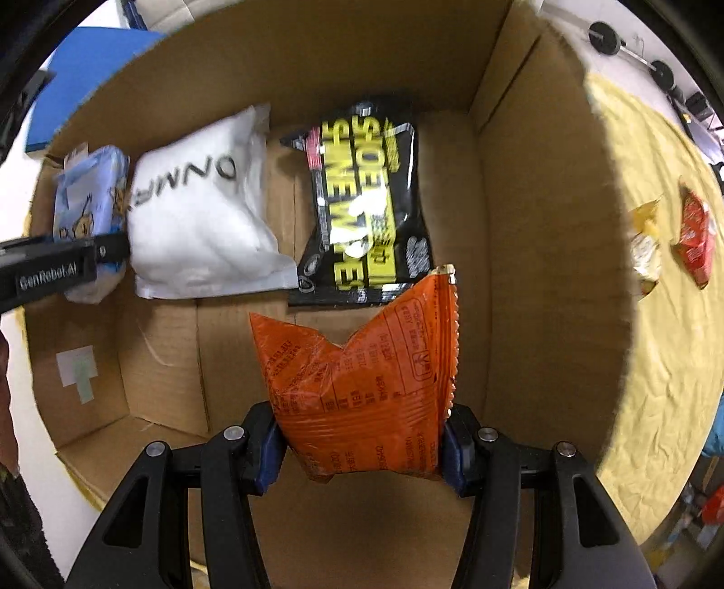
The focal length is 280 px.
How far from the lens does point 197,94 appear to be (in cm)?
10.9

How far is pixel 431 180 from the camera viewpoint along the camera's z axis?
5.93 inches

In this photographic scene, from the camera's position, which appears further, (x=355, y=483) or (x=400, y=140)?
(x=355, y=483)

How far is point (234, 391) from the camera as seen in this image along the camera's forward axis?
0.584 feet

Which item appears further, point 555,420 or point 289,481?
point 289,481

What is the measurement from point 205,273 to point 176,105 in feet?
0.38

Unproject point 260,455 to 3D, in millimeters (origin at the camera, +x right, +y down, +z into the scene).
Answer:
(-28, 42, 69)

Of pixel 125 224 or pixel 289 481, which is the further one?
pixel 289 481

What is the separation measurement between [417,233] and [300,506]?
21.7cm

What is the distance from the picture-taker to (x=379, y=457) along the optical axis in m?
0.08

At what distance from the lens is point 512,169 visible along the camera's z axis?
0.361 feet

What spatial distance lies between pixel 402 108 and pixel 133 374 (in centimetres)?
30.1

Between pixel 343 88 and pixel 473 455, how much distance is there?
0.19 m

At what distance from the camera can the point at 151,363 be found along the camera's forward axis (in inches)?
7.36

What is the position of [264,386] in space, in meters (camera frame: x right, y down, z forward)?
(-0.063, 0.052, 0.175)

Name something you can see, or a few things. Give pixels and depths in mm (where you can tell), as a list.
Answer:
- orange snack bag (362, 376): 78 mm
- yellow cloth (669, 317)
- blue pack (91, 199)
- box floor (158, 362): 186 mm
- yellow-white packet (645, 247)
- white packet (198, 222): 117 mm

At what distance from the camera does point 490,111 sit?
0.377 feet

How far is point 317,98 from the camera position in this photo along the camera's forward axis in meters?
0.14
